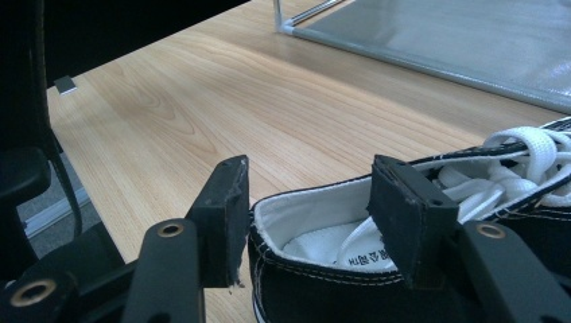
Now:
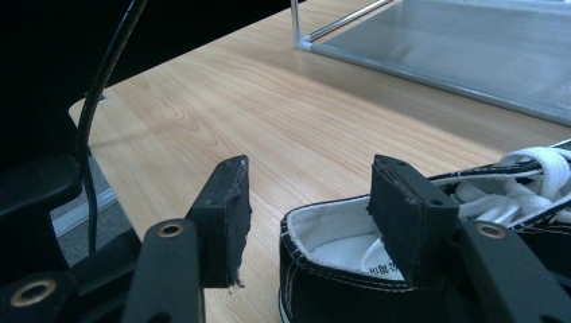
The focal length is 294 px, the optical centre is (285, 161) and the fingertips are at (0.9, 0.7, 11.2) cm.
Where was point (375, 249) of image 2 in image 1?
[354, 238]
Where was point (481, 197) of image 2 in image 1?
[464, 181]
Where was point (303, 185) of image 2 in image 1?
[283, 173]
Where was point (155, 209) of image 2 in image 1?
[127, 202]
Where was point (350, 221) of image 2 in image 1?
[329, 210]
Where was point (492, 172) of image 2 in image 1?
[475, 155]
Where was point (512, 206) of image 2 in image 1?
[496, 190]
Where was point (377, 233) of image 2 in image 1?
[358, 222]
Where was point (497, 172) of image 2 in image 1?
[481, 155]
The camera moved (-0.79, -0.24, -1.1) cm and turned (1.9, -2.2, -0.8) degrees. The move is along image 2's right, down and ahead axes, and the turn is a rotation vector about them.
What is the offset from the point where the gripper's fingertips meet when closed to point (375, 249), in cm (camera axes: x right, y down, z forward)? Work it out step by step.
Match in image 1: (354, 238)
Lens distortion: small
With the camera's turn undone = (354, 238) rotated by (-1.9, 2.2, 0.8) degrees = (366, 250)
Parallax in x = 366 − 375 = -9 px, too small to triangulate
Depth ≈ 13.0 cm
Right of the camera = (x − centre x) × depth / focal length = (375 − 285) × 13.0 / 294 = 4.0 cm
Down from the camera = (y − centre y) × depth / focal length = (249 − 161) × 13.0 / 294 = 3.9 cm
Offset = (right, down, depth) − fingertips = (4.0, 3.9, 13.0) − (0.9, 0.7, 11.2) = (3.1, 3.2, 1.8) cm
Between the fingers? no
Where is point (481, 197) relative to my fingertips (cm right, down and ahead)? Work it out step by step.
Match in image 1: (464, 181)
Lens distortion: small
With the camera's turn undone = (464, 181) rotated by (-1.9, 2.2, 0.8) degrees = (480, 194)
Parallax in y = 194 − 197 = -3 px, too small to triangulate
Depth ≈ 13.2 cm
Right of the camera = (x − centre x) × depth / focal length = (481 − 285) × 13.2 / 294 = 8.8 cm
Down from the camera = (y − centre y) × depth / focal length = (197 − 161) × 13.2 / 294 = 1.6 cm
Offset = (right, down, depth) − fingertips = (8.8, 1.6, 13.2) − (0.9, 0.7, 11.2) = (7.9, 0.9, 2.0) cm
Between the fingers? no
